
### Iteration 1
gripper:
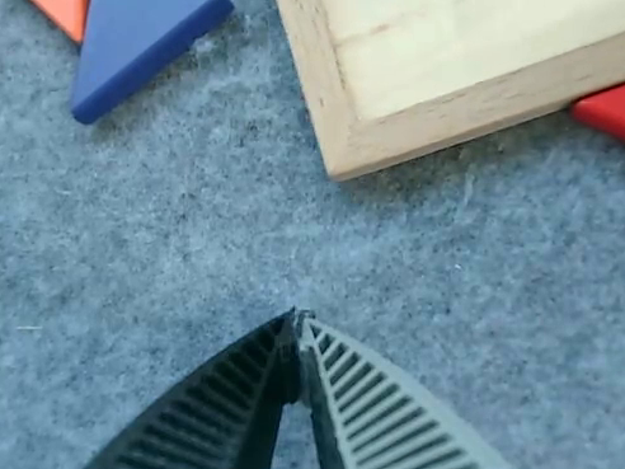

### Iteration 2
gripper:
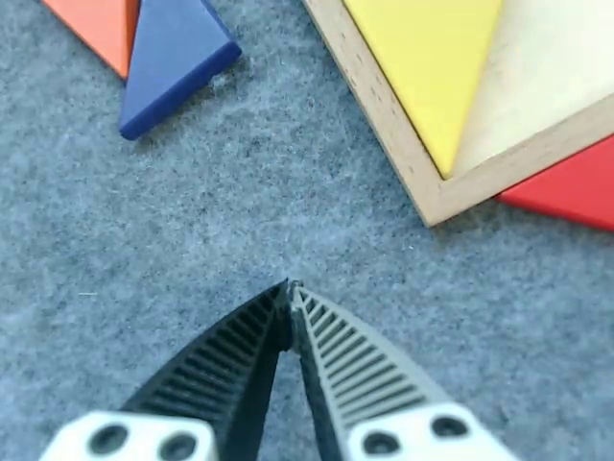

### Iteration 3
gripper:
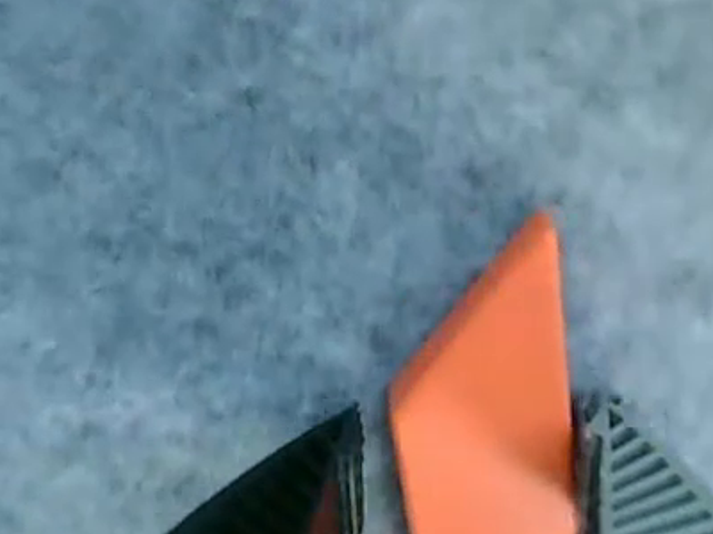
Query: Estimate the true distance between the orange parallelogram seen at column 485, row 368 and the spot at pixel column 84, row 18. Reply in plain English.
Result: The segment joining the orange parallelogram seen at column 485, row 368 and the spot at pixel column 84, row 18 has a length of 67 millimeters.
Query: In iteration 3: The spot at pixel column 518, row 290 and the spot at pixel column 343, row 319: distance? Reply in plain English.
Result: The vector from the spot at pixel column 518, row 290 to the spot at pixel column 343, row 319 has a length of 26 millimeters.
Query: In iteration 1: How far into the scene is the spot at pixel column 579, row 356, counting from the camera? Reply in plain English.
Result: The spot at pixel column 579, row 356 sits 121 millimeters from the camera.
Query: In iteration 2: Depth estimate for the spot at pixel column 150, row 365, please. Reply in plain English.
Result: The distance from the camera to the spot at pixel column 150, row 365 is 141 millimeters.
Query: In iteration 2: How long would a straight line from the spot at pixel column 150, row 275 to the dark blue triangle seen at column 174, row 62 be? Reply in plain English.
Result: In the real scene, the spot at pixel column 150, row 275 and the dark blue triangle seen at column 174, row 62 are separated by 68 millimeters, point to point.
